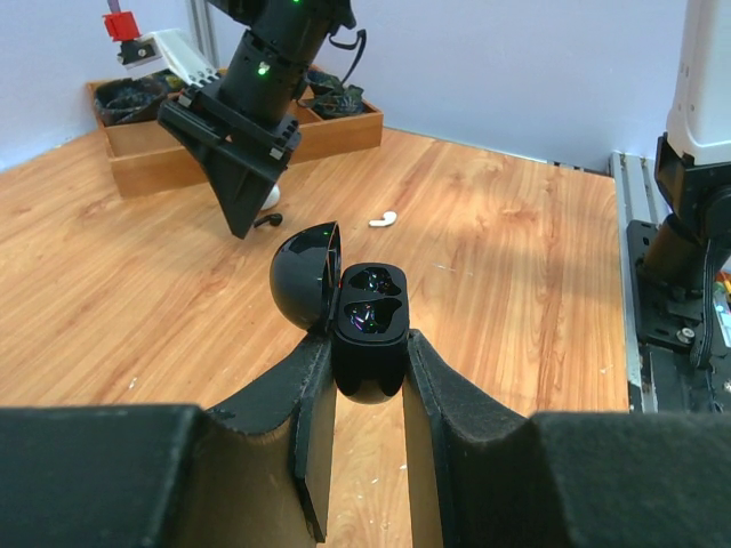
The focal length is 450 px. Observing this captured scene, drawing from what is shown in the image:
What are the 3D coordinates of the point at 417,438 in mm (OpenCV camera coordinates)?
(9, 32, 89)

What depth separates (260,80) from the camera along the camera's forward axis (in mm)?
348

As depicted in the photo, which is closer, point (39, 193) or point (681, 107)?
point (681, 107)

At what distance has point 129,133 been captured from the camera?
0.538m

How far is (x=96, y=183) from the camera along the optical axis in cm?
52.6

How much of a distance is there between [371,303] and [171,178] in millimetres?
472

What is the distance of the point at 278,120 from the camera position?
0.378m

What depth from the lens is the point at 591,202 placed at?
566 mm

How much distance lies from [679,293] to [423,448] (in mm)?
443

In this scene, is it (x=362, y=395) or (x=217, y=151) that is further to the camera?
(x=217, y=151)

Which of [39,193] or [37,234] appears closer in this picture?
[37,234]

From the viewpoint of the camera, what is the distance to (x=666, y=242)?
41.7 centimetres

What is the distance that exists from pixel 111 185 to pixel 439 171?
0.407m

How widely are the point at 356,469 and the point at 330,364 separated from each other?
205mm

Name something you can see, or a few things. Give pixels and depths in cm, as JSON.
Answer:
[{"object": "black case", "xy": [372, 327], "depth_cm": 12.0}]

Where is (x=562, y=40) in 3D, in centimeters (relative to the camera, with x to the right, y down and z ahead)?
(26.8, -33.6, 62.3)

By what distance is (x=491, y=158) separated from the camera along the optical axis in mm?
644

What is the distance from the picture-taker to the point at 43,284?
0.395m
